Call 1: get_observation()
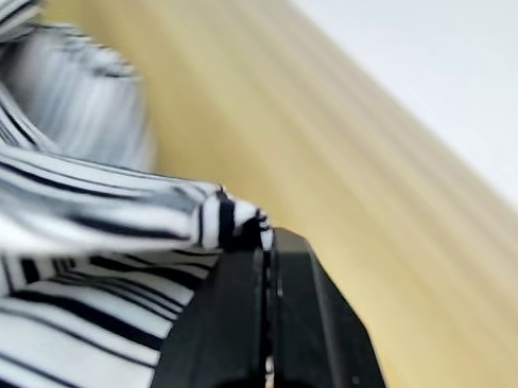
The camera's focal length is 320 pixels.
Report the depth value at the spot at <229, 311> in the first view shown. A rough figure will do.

roughly 6cm

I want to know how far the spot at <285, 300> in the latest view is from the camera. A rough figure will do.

roughly 6cm

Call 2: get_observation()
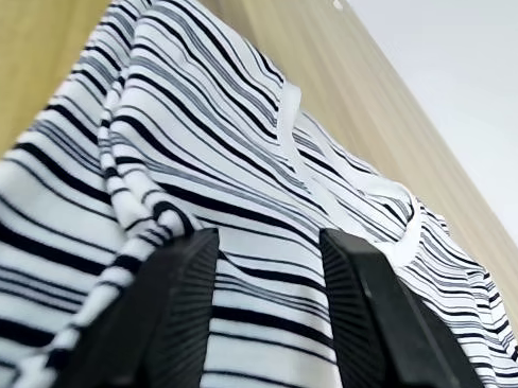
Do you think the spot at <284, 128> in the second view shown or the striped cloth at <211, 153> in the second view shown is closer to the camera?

the striped cloth at <211, 153> in the second view shown

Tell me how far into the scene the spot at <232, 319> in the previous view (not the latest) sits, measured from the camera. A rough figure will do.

roughly 6cm

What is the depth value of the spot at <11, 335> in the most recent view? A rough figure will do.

roughly 7cm

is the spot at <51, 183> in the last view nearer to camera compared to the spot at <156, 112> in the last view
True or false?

true

